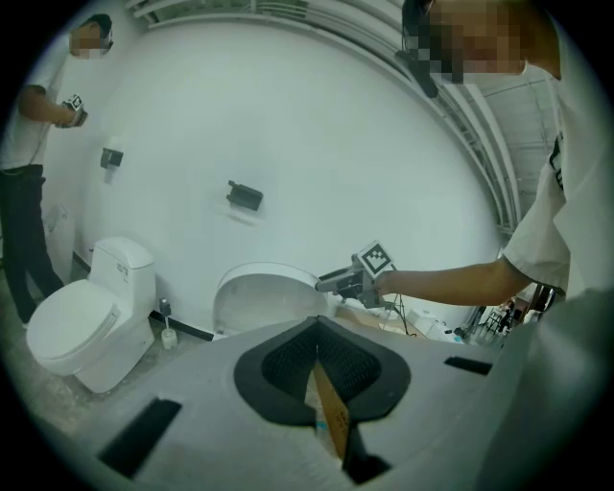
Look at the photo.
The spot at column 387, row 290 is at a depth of 13.1 in.
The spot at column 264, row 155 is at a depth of 27.0 in.
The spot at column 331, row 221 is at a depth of 33.0 in.
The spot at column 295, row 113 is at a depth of 25.8 in.
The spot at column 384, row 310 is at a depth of 36.8 in.
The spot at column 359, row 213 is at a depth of 34.0 in.
